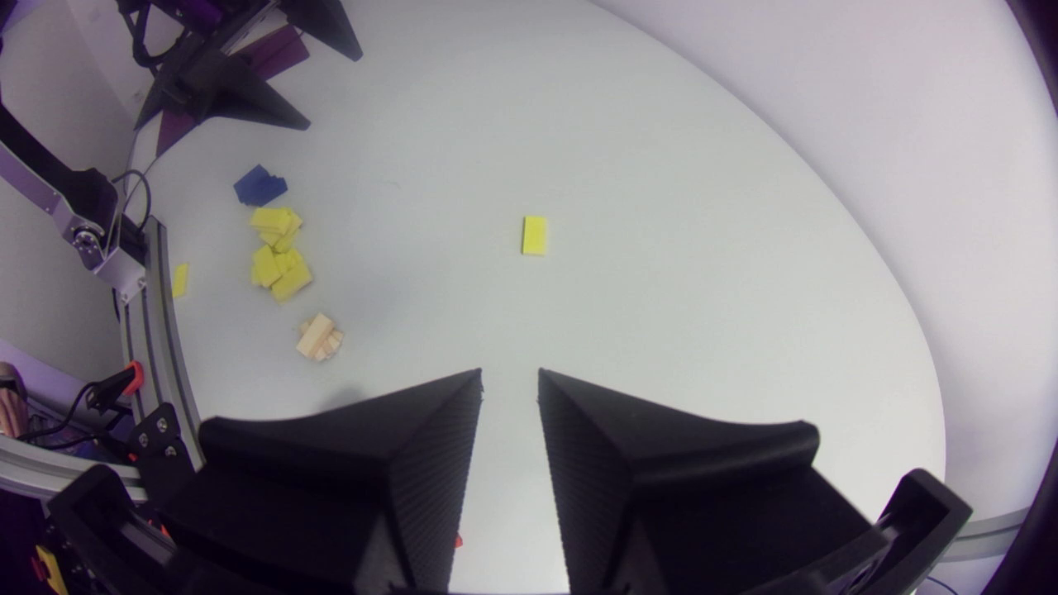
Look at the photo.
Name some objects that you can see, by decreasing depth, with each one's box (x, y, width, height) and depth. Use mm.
- yellow rectangular block: [522, 217, 25, 38], 363 mm
- blue block: [234, 164, 54, 43], 346 mm
- yellow block: [274, 249, 30, 25], 320 mm
- yellow rectangular block: [271, 262, 41, 41], 318 mm
- yellow rectangular block: [250, 207, 42, 28], 317 mm
- yellow rectangular block: [252, 245, 30, 42], 309 mm
- yellow rectangular block: [296, 313, 39, 46], 297 mm

